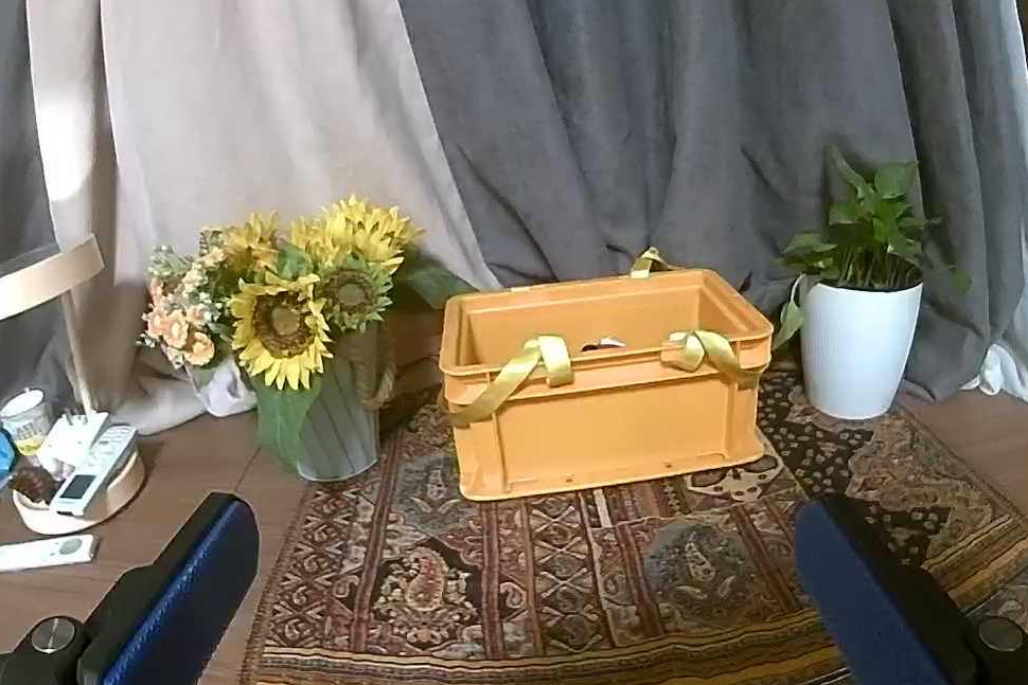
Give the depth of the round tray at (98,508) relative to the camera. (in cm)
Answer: About 56.5 cm
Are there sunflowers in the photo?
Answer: Yes, there are yellow sunflowers on the left side.
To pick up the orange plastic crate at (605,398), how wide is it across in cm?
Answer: About 29.3 cm
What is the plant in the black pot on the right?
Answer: The pot on the right is white, not black, and it holds a leafy green plant.
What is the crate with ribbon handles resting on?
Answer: It is resting on a patterned rug laid over a wooden floor.
